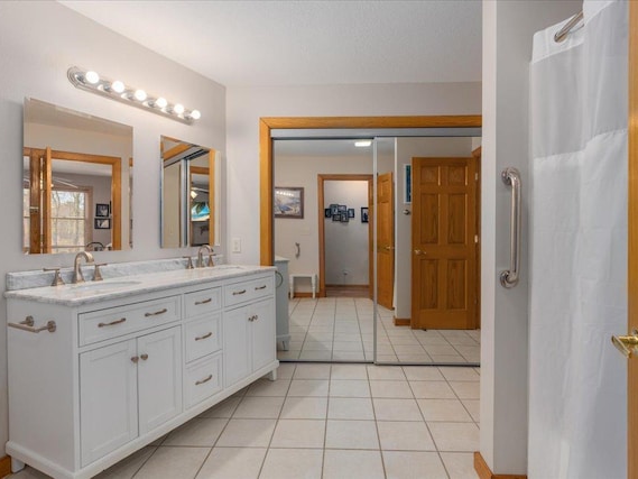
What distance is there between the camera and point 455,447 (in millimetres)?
1811

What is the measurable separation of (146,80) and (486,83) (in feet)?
6.90

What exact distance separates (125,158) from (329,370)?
2137mm

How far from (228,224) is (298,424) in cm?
166

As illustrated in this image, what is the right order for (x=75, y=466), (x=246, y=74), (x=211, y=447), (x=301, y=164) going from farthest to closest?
(x=301, y=164) > (x=246, y=74) > (x=211, y=447) > (x=75, y=466)

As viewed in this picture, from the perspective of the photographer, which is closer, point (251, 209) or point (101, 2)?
point (101, 2)

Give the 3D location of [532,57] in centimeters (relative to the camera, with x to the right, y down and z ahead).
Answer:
(86, -73, 137)

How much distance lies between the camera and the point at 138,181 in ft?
7.49

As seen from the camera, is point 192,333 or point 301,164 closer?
point 192,333

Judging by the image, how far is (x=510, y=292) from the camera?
1.43m

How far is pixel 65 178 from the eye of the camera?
1897mm

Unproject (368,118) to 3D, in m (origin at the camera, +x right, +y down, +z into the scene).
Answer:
(0.41, -1.01, 2.89)

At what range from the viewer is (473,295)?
344cm

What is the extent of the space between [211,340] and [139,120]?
1.49 metres

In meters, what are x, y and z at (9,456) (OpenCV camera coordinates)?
(-1.43, 1.00, 1.64)

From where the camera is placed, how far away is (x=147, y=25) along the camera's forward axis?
2.09m

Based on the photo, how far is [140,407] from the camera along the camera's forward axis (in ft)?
5.41

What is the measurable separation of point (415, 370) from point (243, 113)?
101 inches

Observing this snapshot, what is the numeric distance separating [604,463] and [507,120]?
1.25 meters

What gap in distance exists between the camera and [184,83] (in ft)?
8.56

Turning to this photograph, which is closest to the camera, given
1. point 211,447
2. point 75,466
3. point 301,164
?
point 75,466

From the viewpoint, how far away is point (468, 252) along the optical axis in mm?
3429

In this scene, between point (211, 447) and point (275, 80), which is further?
point (275, 80)
